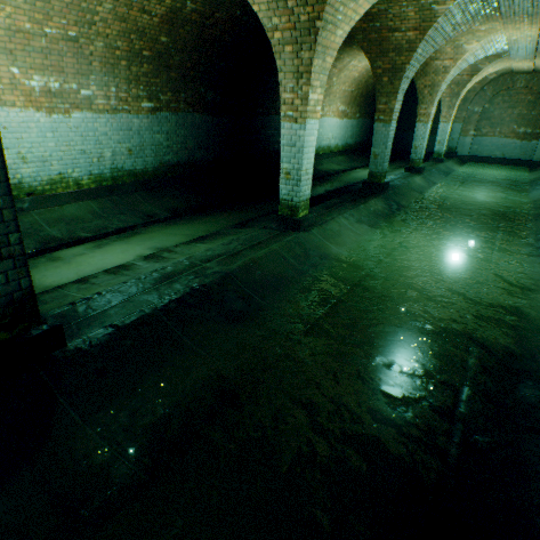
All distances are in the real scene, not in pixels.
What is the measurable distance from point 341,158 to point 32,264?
1687cm

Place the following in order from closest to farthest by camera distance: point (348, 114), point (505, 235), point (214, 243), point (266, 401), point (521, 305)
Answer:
point (266, 401), point (521, 305), point (214, 243), point (505, 235), point (348, 114)

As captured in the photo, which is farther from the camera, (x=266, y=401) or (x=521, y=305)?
(x=521, y=305)

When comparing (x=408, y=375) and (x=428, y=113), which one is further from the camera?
(x=428, y=113)

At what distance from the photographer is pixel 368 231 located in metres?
7.93

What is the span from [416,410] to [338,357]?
0.95 metres

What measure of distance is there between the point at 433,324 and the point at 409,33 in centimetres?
732

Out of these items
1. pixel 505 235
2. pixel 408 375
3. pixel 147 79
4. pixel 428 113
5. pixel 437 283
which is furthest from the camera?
pixel 428 113

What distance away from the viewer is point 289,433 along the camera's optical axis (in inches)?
119

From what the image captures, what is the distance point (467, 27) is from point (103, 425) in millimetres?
11868

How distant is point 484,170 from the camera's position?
20387 millimetres

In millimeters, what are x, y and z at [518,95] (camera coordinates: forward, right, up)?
(20248, 13430, 9396)

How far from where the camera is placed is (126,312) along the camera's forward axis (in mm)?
3787

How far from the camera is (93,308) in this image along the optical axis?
3.82 metres

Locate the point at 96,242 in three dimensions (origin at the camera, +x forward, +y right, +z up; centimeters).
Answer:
(714, -341, 53)

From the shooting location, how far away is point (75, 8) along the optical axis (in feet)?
22.4

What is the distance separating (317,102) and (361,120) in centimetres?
1720

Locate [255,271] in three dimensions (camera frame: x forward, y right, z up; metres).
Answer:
(5.17, -0.21, -0.02)

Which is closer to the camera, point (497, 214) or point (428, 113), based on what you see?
point (497, 214)

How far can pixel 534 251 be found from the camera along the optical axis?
7103 mm

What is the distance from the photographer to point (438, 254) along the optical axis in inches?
289

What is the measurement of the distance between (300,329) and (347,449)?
5.24ft

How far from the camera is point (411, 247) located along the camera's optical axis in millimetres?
7679
